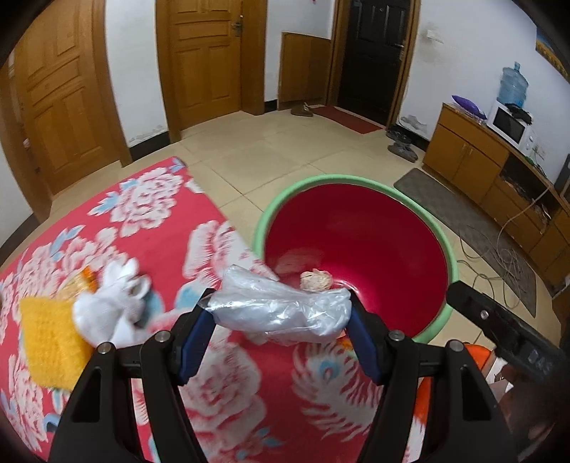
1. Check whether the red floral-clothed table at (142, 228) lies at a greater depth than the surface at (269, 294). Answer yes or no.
Yes.
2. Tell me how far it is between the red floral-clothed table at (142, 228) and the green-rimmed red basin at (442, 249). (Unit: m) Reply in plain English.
The actual distance between the red floral-clothed table at (142, 228) and the green-rimmed red basin at (442, 249) is close to 0.364 m.
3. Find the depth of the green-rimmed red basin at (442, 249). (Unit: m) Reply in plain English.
Looking through the camera, the green-rimmed red basin at (442, 249) is about 0.223 m away.
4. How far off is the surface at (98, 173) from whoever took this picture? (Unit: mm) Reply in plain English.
In camera coordinates, the surface at (98, 173) has a depth of 1271 mm.
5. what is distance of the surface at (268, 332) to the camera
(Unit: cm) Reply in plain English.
The range from the camera to the surface at (268, 332) is 9.9 cm.
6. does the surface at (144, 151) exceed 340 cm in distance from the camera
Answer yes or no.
No.
